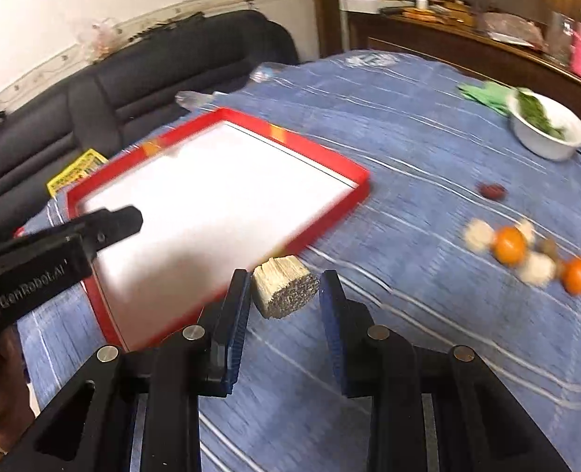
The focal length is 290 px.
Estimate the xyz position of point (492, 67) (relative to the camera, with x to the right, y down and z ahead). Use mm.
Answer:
(568, -448, 547)

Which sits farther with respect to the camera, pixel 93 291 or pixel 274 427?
pixel 93 291

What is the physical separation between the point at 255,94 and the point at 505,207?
0.426 metres

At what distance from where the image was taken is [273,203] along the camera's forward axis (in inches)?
10.86

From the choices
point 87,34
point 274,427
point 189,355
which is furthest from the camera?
point 87,34

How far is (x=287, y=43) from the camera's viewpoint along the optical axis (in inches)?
45.46

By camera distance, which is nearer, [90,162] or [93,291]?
[93,291]

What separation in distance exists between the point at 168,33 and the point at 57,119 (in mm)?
608

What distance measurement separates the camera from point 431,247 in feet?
0.732

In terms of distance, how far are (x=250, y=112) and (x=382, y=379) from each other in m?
0.433

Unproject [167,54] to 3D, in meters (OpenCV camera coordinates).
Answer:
(-0.513, -0.743, 0.942)

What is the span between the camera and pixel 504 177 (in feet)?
0.856

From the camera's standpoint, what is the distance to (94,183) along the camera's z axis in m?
0.308

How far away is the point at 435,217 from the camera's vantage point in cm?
24.4

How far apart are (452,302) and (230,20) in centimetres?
134.5

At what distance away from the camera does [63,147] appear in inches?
33.61

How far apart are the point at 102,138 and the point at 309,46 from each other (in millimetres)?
1193

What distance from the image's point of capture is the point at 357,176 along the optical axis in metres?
0.266

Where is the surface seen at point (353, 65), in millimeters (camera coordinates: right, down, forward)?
(138, -365, 533)

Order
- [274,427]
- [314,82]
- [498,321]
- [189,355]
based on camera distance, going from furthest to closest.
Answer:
[314,82]
[498,321]
[274,427]
[189,355]

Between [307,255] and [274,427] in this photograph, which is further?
[307,255]

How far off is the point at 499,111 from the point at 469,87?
0.094 metres

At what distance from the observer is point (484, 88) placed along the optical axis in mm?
421
